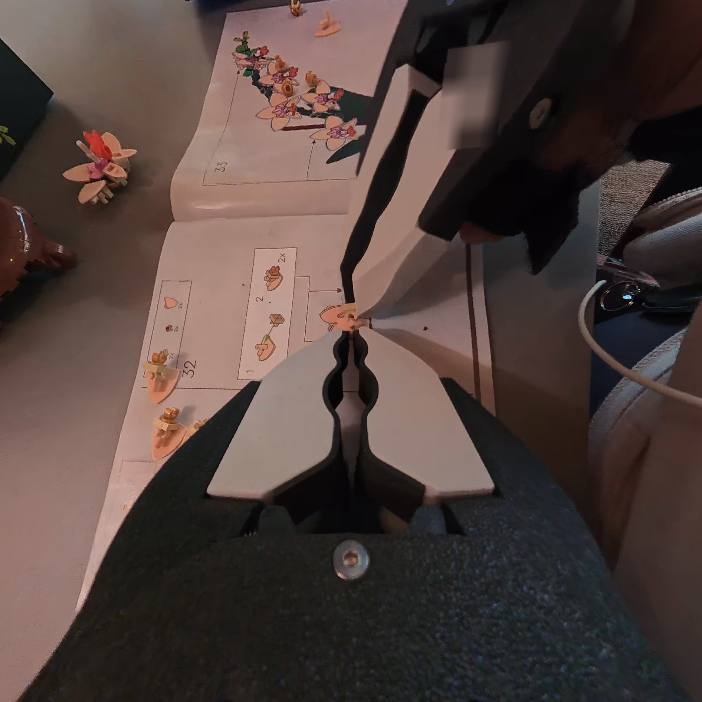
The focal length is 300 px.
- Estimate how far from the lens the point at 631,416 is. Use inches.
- 5.0 inches
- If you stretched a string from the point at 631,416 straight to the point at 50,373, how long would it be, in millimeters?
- 284 millimeters
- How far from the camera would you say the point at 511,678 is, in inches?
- 1.5 inches
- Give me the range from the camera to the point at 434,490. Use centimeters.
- 6.4 centimeters
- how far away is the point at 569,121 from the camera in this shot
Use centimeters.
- 8.0 centimeters
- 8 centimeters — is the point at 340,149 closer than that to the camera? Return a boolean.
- false
